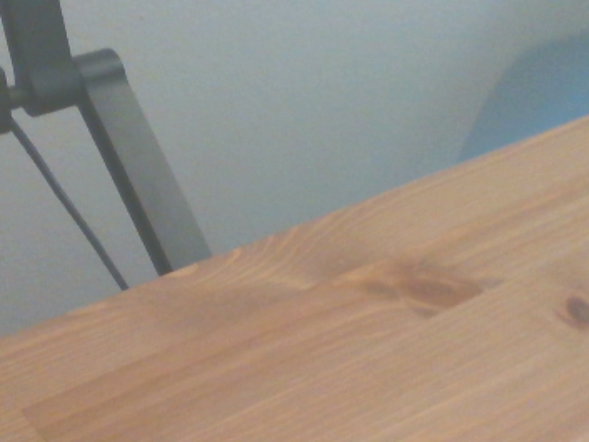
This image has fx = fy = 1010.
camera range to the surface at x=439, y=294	444 mm
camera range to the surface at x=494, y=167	542 mm
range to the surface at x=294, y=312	426 mm
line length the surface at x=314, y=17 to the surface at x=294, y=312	446 mm
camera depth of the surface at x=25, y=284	788 mm
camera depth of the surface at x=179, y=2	739 mm
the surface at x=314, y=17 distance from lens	823 mm
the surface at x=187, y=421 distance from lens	368 mm
